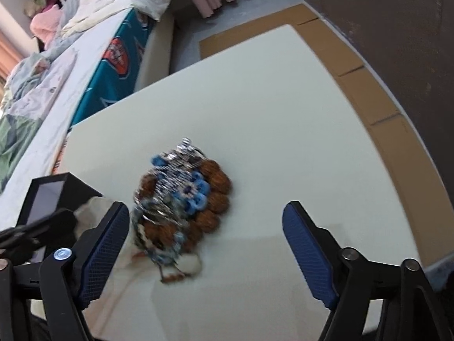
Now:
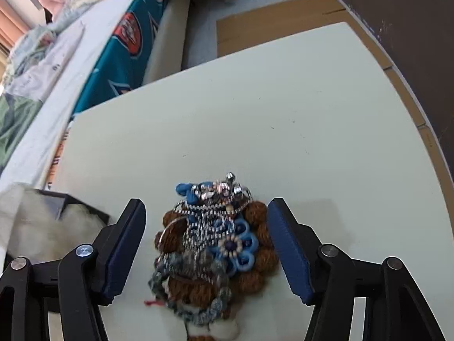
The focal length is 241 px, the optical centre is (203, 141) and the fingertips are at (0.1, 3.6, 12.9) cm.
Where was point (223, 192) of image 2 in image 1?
[181, 152]
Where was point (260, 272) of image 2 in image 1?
[213, 212]
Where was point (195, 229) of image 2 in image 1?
[162, 183]
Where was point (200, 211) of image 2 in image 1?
[166, 169]
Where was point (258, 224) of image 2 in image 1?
[209, 174]
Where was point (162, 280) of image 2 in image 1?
[138, 224]
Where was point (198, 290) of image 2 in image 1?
[165, 230]
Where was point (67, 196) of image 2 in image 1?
[68, 175]
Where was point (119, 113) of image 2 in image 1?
[110, 118]
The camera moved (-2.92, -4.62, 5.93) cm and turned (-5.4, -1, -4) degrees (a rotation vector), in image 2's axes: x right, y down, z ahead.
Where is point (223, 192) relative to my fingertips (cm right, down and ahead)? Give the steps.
Same point in image 1: (181, 152)
Lens distortion: small
Corrected for the turn = (181, 152) rotated by (5.4, 1, 4) degrees = (185, 128)
Disparity in y = 128 - 192 = -64 px
Pixels from centre = 128 - 141 = -13 px
Depth = (focal length * move down - pixels from centre * move ahead) / disparity = (241 * (-4.62) - (-13) * 5.93) / (-64) = (-1113.42 - (-77.09)) / (-64) = -1036.33 / (-64) = 16.2 cm
Right of the camera = (x - centre x) * depth / focal length = (223 - 203) * 16.2 / 241 = 1.3 cm
Down from the camera = (y - centre y) * depth / focal length = (192 - 141) * 16.2 / 241 = 3.4 cm
Offset = (right, down, depth) - fingertips = (1.3, 3.4, 16.2) - (0.1, 3.6, 12.9) = (1.2, -0.2, 3.3) cm
Between the fingers? no
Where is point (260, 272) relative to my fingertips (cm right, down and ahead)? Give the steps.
Same point in image 1: (213, 212)
Lens distortion: too large to triangulate
Estimated depth ~ 13.9 cm
Right of the camera ~ 3.7 cm
Down from the camera ~ 8.6 cm
Offset = (right, down, depth) - fingertips = (3.7, 8.6, 13.9) - (0.1, 3.6, 12.9) = (3.6, 5.0, 1.0) cm
Between the fingers? no
